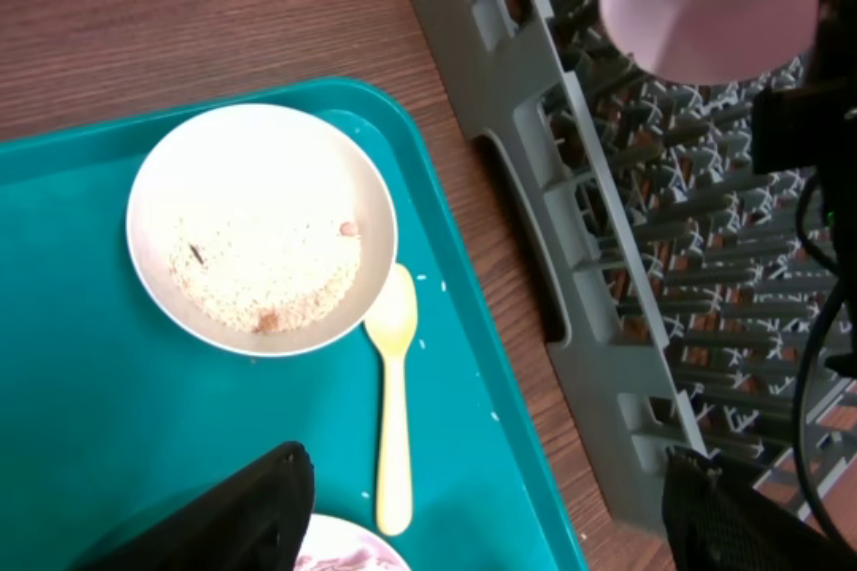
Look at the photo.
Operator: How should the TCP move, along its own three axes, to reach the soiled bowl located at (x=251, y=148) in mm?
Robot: left 121 millimeters, up 20 millimeters, forward 193 millimeters
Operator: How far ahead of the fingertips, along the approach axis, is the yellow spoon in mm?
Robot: approximately 197 millimeters
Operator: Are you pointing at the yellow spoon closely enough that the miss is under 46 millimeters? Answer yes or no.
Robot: no
